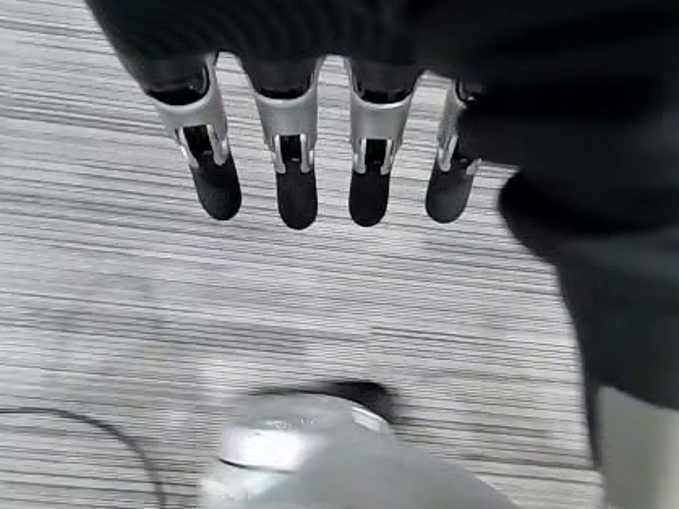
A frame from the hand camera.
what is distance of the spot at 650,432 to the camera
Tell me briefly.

The spot at 650,432 sits about 7.0cm away.

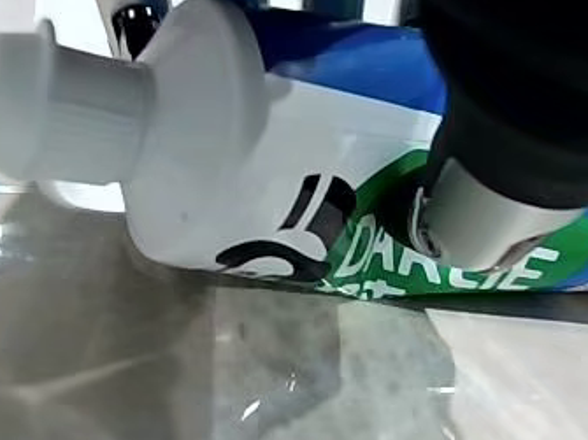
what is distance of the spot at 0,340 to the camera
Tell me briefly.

The spot at 0,340 sits about 11.2cm away.

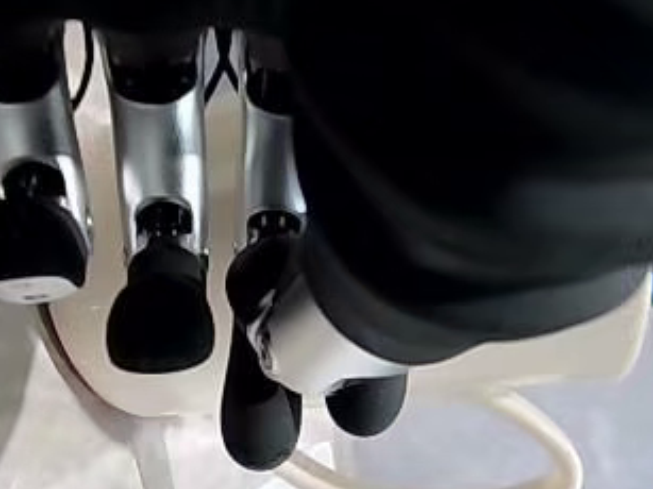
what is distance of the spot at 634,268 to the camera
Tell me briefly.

The spot at 634,268 sits about 6.5cm away.

